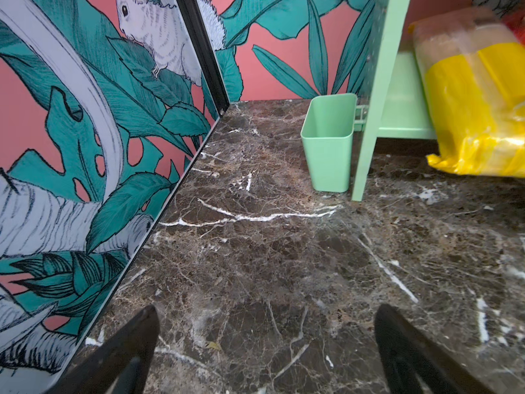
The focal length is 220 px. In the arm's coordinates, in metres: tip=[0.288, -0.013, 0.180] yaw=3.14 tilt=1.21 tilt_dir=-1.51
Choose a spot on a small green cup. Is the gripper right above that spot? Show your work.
Small green cup: pixel (328, 147)
Spot straight below the gripper: (294, 368)
Offset right in the image ≈ 0.067 m
Offset up in the image ≈ 0.187 m
Image right, in the arm's axes = (cos(yaw), sin(yaw)) = (cos(3.14), sin(3.14)) = (-1.000, 0.002)
Image up, in the arm's axes = (-sin(yaw), cos(yaw)) = (-0.002, -1.000)
Move = offset right · image right + offset up · image up = 0.067 · (-1.000, 0.002) + 0.187 · (-0.002, -1.000) = (-0.067, -0.187) m
Target = tip + move = (0.288, -0.013) + (-0.067, -0.187) = (0.221, -0.200) m
Length of the move = √((-0.067)² + (-0.187)²) = 0.199 m
Lined up (within 0.02 m)? 0.199 ≥ 0.02, so no
